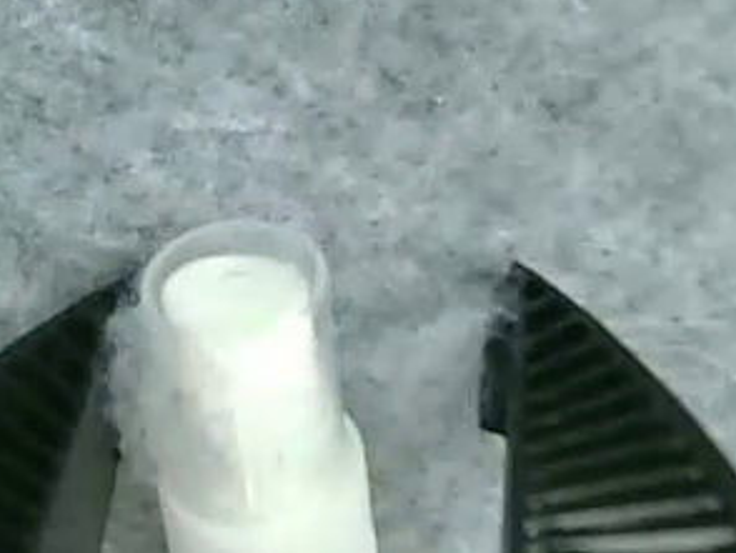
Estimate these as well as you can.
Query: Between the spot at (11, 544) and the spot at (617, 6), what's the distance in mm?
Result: Just about 79 mm.
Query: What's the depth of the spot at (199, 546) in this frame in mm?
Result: About 121 mm from the camera.
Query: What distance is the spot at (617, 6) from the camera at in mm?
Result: Roughly 120 mm from the viewpoint.
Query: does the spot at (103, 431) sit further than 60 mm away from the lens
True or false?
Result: true
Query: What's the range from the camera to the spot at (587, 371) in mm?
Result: Close to 113 mm.
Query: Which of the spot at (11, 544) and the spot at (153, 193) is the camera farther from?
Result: The farther one is the spot at (153, 193).
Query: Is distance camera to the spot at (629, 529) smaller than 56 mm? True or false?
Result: false
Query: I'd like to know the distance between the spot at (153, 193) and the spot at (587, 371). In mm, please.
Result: I get 47 mm.
